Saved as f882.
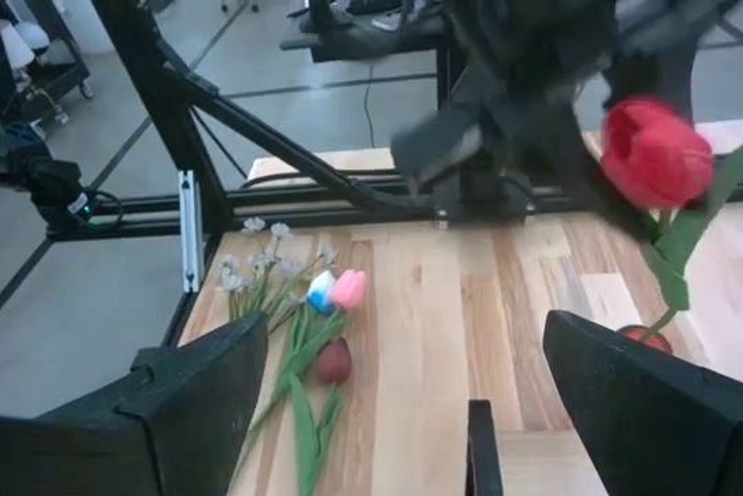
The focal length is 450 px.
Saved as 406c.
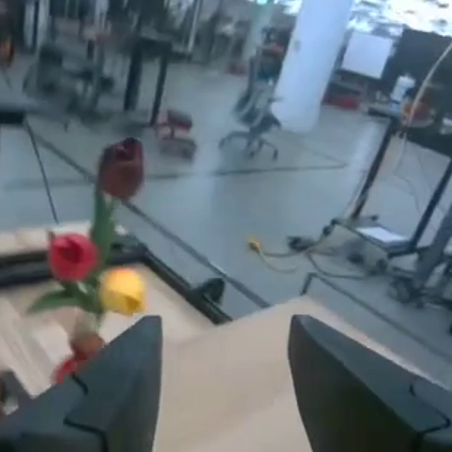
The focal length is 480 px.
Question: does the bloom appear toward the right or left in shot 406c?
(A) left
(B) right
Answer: A

